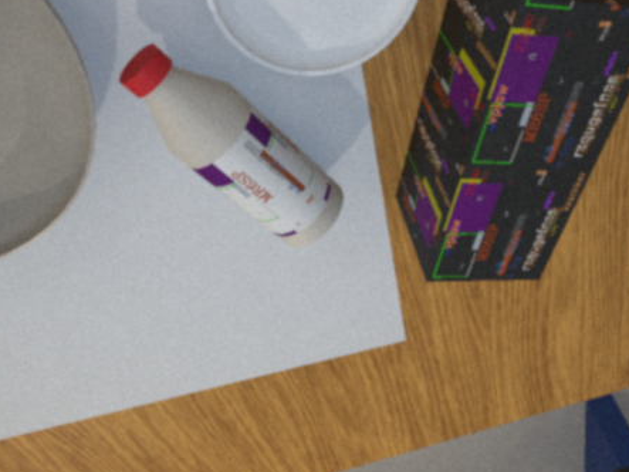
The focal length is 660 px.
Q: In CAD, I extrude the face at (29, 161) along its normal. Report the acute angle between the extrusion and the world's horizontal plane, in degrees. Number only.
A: 72
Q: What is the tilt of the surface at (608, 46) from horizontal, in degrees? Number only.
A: 0
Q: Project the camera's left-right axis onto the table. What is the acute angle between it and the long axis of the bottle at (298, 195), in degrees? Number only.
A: 51
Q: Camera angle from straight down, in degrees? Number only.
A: 44
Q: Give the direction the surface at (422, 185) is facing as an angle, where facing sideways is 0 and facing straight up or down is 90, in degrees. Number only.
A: 0
